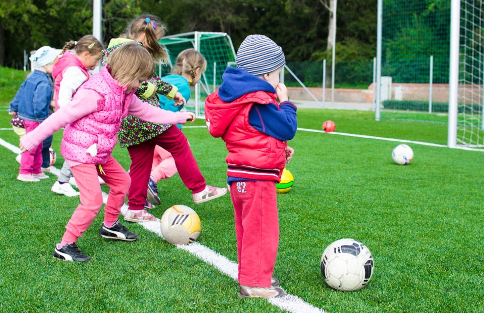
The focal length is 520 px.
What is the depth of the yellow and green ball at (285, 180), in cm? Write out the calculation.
Edges: (288, 170), (278, 193)
Real size ≈ 28.4 cm
Apparent size = √((288 − 278)² + (193 − 170)²) = 25 px
Distance from the camera = focal length × real size ÷ apparent size = 520 × 28.4 ÷ 25 = 590.7 cm
